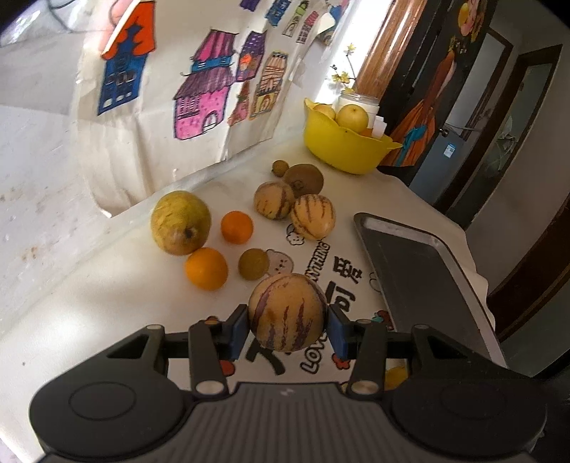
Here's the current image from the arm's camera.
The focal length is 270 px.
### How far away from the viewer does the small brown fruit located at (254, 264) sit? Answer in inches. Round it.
I'd estimate 9 in.

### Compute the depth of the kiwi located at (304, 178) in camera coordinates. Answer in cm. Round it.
The camera is 35 cm from the kiwi located at (304, 178).

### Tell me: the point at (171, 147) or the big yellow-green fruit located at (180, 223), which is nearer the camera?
Going with the big yellow-green fruit located at (180, 223).

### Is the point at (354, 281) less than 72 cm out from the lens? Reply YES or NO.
YES

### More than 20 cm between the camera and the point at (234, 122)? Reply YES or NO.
YES

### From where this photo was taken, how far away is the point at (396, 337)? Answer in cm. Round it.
9 cm, roughly.

